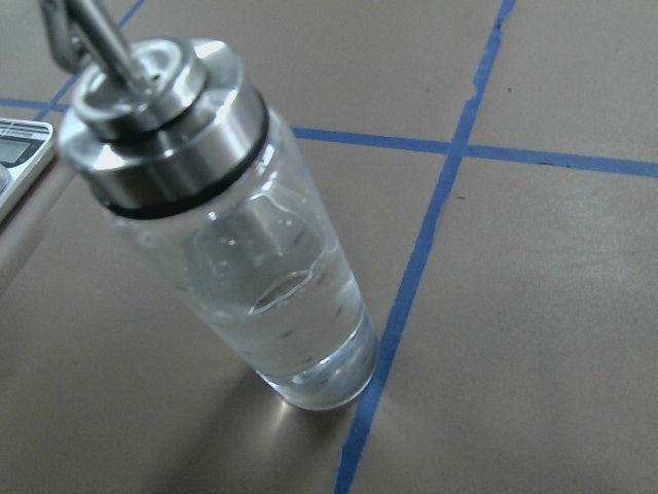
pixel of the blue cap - Not in this picture
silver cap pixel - (154, 102)
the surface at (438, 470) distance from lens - 8 inches
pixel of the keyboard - Keyboard not visible
